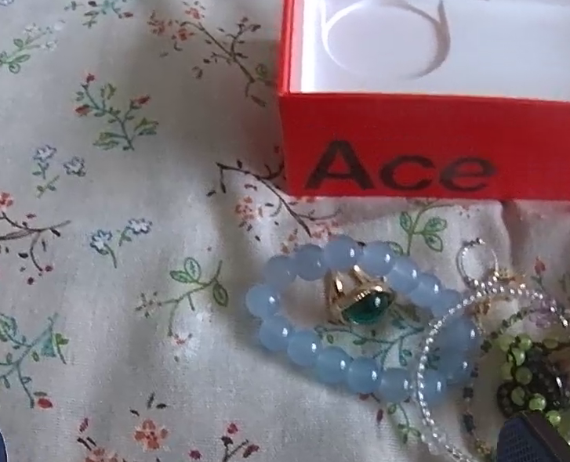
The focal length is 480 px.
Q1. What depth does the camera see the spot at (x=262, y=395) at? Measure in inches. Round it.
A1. 7

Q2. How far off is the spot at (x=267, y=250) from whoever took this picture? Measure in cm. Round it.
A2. 21

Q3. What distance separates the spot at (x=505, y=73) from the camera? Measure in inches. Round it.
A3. 8

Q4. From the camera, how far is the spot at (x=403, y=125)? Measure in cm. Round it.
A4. 19

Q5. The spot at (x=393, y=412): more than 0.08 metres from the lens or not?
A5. yes

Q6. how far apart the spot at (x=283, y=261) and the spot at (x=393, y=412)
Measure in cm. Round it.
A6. 6

